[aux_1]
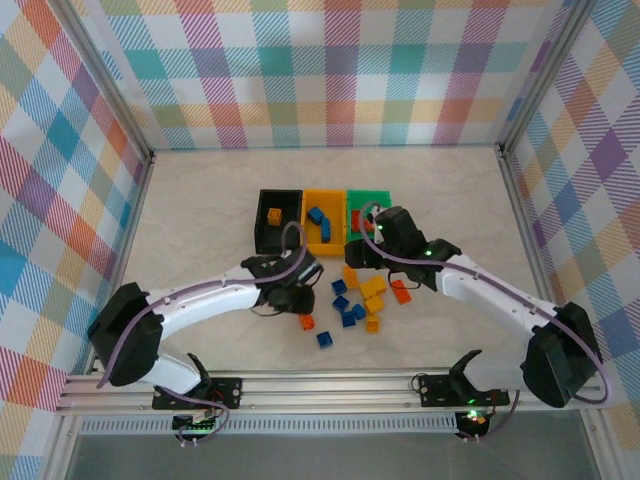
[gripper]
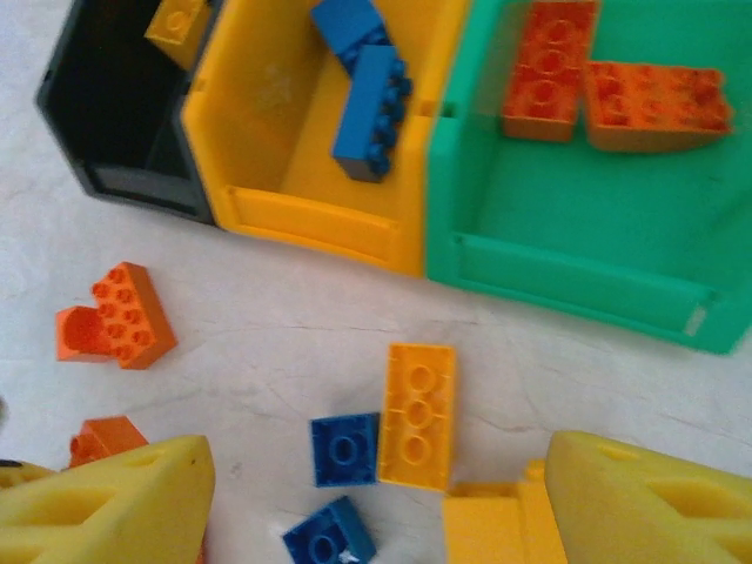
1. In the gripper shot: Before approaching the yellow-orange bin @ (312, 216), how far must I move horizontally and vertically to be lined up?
31mm to the left, then 3mm up
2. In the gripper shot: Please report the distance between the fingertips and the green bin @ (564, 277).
~122mm
